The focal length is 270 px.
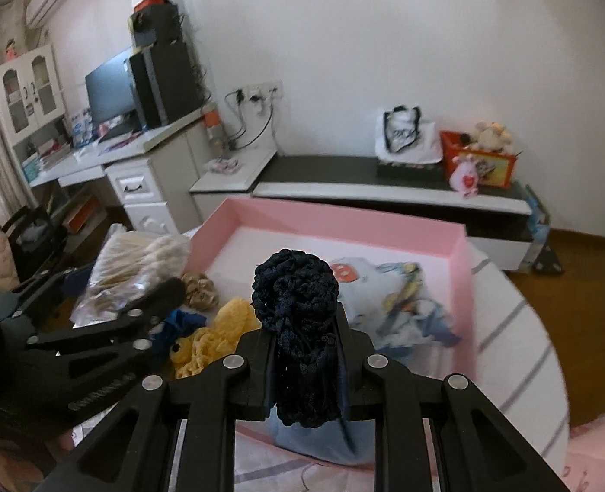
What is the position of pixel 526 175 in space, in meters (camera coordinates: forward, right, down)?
(1.040, 1.227, -0.385)

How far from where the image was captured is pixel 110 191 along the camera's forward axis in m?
1.805

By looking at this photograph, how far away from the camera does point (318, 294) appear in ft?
0.328

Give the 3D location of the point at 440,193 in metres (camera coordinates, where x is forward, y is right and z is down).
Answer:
(0.933, 0.539, -0.204)

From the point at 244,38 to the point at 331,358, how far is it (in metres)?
1.355

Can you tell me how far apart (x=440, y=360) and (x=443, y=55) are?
4.017 feet

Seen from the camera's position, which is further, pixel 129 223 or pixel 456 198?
pixel 129 223

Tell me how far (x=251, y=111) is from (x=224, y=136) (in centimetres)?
18.7

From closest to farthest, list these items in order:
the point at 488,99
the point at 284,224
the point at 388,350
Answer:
the point at 388,350 → the point at 284,224 → the point at 488,99

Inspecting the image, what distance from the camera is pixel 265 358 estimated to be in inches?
3.22

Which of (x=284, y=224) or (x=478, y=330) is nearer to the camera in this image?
(x=478, y=330)

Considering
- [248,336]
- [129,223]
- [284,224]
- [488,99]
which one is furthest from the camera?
[129,223]

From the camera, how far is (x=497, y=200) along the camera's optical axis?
2.913 ft

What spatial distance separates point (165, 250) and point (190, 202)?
3.701ft

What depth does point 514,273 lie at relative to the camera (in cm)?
106.7

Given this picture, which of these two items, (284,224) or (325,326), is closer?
(325,326)

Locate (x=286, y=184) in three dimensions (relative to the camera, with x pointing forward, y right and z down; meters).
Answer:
(1.094, -0.065, -0.254)

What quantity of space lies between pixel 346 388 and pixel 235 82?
1.391 meters

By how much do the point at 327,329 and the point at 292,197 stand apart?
96.5cm

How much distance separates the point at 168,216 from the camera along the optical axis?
40.89 inches

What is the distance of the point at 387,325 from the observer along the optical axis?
16.5 centimetres

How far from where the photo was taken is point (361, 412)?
0.210ft

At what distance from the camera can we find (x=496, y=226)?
940 millimetres
